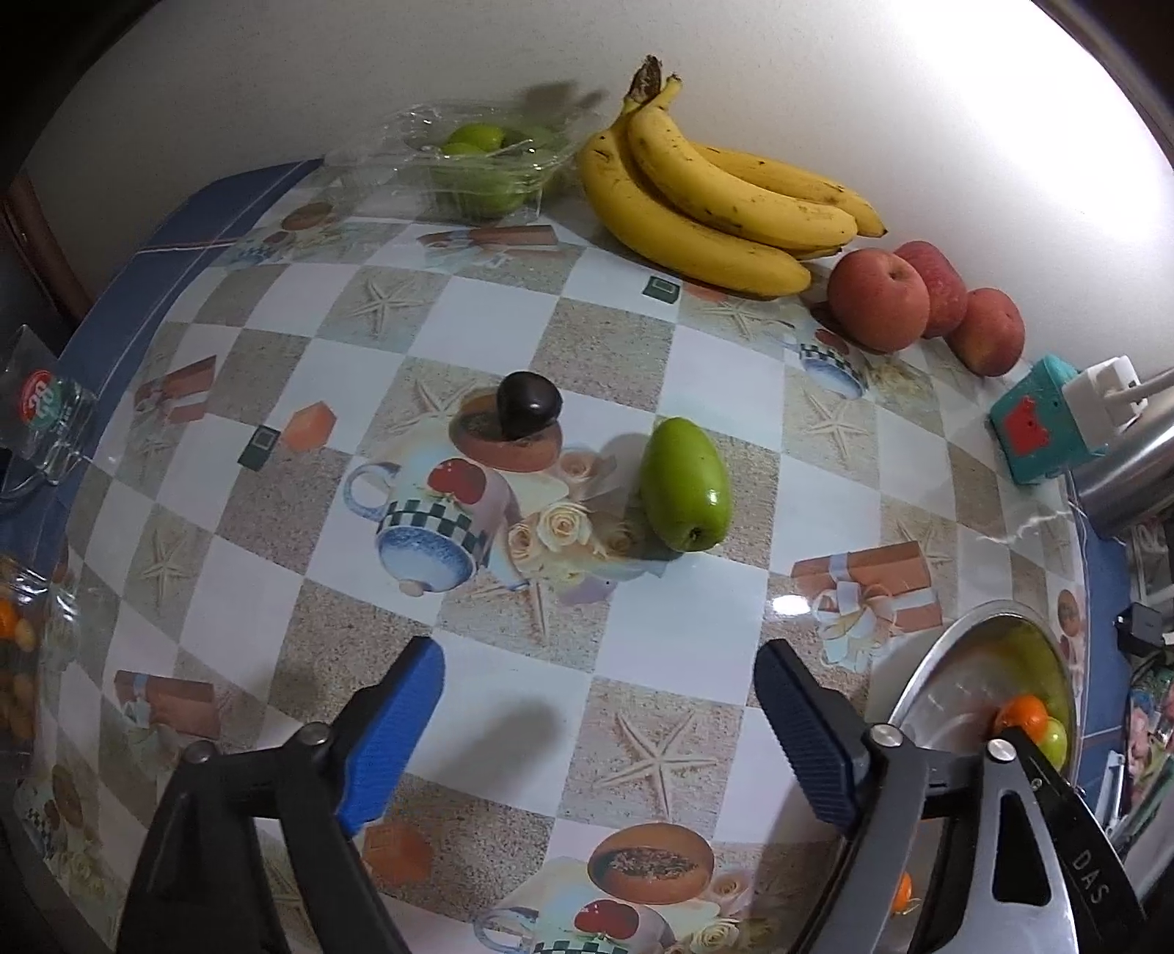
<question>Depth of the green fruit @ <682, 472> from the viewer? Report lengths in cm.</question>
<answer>17 centimeters</answer>
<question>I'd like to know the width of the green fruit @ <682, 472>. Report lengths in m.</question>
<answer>0.04 meters</answer>
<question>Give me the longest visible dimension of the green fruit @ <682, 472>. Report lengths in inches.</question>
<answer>2 inches</answer>
